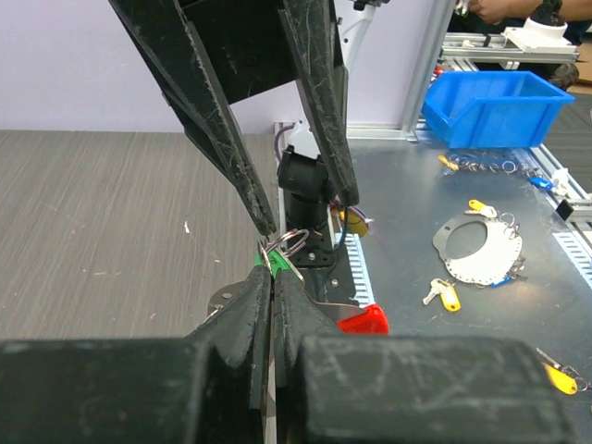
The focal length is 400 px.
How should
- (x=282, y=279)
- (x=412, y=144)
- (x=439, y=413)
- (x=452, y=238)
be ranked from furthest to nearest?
(x=412, y=144) → (x=452, y=238) → (x=282, y=279) → (x=439, y=413)

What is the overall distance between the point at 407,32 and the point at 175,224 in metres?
0.56

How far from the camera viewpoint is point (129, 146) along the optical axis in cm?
79.8

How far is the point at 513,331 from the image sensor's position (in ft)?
1.81

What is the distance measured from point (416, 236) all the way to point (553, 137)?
8.193 ft

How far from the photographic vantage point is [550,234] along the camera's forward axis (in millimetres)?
696

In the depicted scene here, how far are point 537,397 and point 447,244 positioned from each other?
0.66m

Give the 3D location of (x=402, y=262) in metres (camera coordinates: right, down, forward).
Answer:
(0.164, 0.062, 0.627)

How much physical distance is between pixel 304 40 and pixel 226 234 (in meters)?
0.53

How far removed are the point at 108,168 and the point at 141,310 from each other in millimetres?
339

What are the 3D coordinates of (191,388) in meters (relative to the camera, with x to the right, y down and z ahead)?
(-0.009, 0.014, 0.033)

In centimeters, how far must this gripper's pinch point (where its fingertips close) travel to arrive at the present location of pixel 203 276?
45.3

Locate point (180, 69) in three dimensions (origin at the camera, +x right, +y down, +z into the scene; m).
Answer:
(-0.038, -0.050, 0.129)

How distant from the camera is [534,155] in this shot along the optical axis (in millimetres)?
861

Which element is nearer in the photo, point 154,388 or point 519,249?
point 154,388

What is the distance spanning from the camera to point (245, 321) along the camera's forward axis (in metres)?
0.09

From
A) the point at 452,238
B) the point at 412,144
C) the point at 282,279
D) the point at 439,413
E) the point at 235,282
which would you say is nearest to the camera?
the point at 439,413

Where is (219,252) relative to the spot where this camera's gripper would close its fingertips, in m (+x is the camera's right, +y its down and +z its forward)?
(-0.108, 0.029, 0.464)

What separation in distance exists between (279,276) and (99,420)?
3.88 inches

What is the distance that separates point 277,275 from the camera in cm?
13.0

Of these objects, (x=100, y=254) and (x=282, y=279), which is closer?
(x=282, y=279)

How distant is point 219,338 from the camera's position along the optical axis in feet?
0.26

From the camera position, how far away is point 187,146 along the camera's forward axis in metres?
0.81

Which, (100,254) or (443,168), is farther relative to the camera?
(443,168)

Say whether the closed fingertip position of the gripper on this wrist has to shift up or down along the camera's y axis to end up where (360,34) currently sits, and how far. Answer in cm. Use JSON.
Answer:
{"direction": "up", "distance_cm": 24.1}

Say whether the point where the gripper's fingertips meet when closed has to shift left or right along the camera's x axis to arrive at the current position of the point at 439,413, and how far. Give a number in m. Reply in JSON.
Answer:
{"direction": "right", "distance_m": 0.021}

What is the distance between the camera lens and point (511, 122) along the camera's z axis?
82.5 cm
